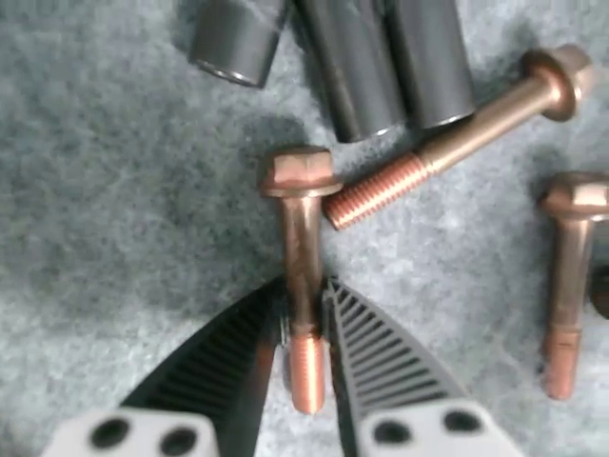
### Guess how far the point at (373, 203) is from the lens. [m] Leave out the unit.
0.111

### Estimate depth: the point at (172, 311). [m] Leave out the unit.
0.113

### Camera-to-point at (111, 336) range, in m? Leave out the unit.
0.111

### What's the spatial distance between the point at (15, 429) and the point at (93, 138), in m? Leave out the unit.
0.079

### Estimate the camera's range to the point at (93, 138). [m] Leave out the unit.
0.101

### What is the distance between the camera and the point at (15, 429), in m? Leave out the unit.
0.112

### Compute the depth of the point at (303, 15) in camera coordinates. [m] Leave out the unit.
0.095

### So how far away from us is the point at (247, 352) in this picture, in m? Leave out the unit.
0.099

